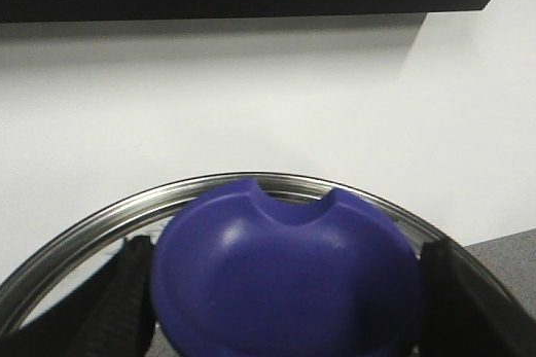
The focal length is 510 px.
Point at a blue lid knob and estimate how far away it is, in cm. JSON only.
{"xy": [288, 300], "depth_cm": 11.5}
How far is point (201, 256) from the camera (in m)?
0.12
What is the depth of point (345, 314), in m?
0.11
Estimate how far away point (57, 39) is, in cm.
34.9
